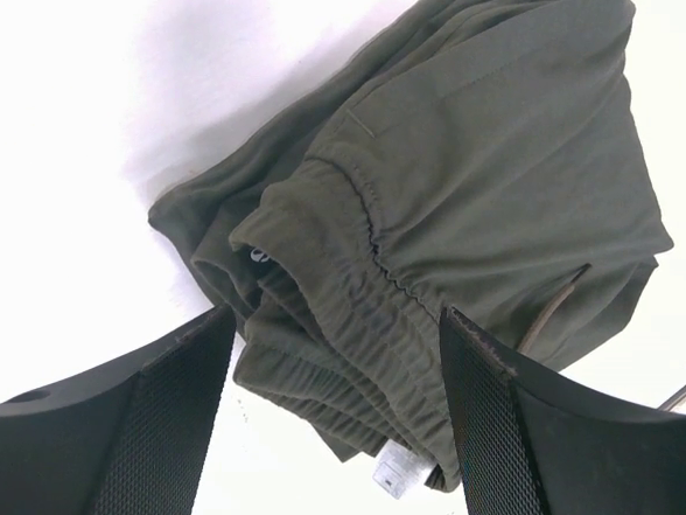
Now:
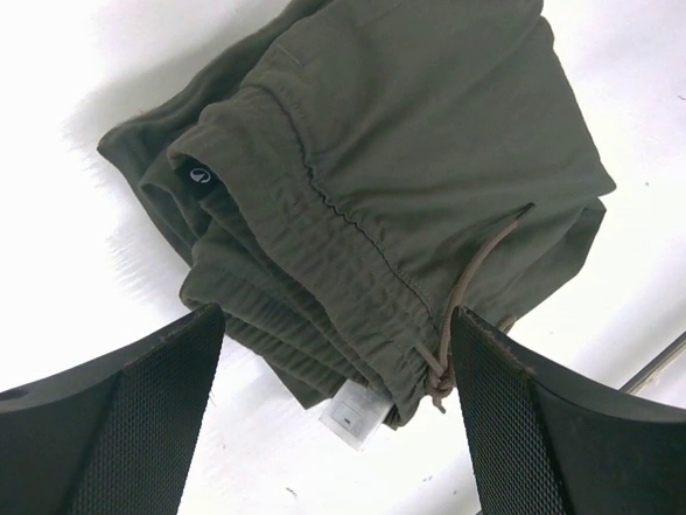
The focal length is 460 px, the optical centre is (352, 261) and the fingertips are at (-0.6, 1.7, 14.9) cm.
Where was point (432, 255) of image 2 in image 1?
[486, 322]
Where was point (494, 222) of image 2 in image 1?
[548, 284]
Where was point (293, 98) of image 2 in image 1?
[367, 178]
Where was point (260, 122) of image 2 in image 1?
[331, 204]
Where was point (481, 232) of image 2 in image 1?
[534, 295]
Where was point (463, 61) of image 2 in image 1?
[543, 129]
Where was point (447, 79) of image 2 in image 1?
[524, 149]
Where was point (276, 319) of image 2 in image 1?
[324, 387]
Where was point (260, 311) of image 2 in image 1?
[312, 383]
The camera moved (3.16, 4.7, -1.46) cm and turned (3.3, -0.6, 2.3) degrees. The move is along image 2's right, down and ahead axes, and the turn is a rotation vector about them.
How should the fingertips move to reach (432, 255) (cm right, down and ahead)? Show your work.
In image 1: (486, 322)
Lens distortion: small
With the camera's turn undone = (486, 322) rotated by (-3.3, 0.6, -2.3) degrees = (495, 344)
Shift in y = 344 - 255 = 89 px
Pixels from centre = 344 - 261 = 83 px
Depth = (focal length · move down - pixels from centre · move ahead) / shift = (460 · 4.7 - 83 · (-1.46)) / 89 = (2162 - (-121.18)) / 89 = 2283.18 / 89 = 25.7 cm
Right of the camera = (x - centre x) · depth / focal length = (432 - 352) · 25.7 / 460 = 4.5 cm
Down from the camera = (y - centre y) · depth / focal length = (255 - 261) · 25.7 / 460 = -0.3 cm
From the fingertips = (right, down, depth) - fingertips = (4.5, -0.3, 25.7) - (-0.6, 1.7, 14.9) = (5.1, -2.0, 10.8) cm
Between the fingers? no
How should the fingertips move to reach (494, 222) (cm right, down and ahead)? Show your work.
In image 1: (548, 284)
Lens distortion: small
With the camera's turn undone = (548, 284) rotated by (-3.3, 0.6, -2.3) degrees = (556, 303)
Shift in y = 303 - 222 = 81 px
Pixels from centre = 303 - 261 = 42 px
Depth = (focal length · move down - pixels from centre · move ahead) / shift = (460 · 4.7 - 42 · (-1.46)) / 81 = (2162 - (-61.32)) / 81 = 2223.32 / 81 = 27.4 cm
Right of the camera = (x - centre x) · depth / focal length = (494 - 352) · 27.4 / 460 = 8.5 cm
Down from the camera = (y - centre y) · depth / focal length = (222 - 261) · 27.4 / 460 = -2.3 cm
From the fingertips = (right, down, depth) - fingertips = (8.5, -2.3, 27.4) - (-0.6, 1.7, 14.9) = (9.1, -4.0, 12.5) cm
Between the fingers? no
